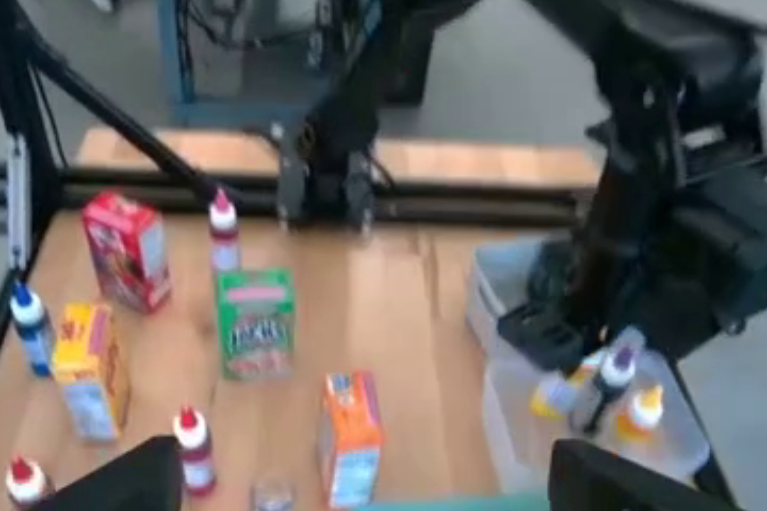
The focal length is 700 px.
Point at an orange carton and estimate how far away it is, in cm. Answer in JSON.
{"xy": [86, 358], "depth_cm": 58.4}
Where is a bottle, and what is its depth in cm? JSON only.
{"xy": [24, 303], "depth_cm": 65.5}
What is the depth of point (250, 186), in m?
0.926
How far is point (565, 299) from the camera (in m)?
0.522
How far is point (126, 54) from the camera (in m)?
2.654
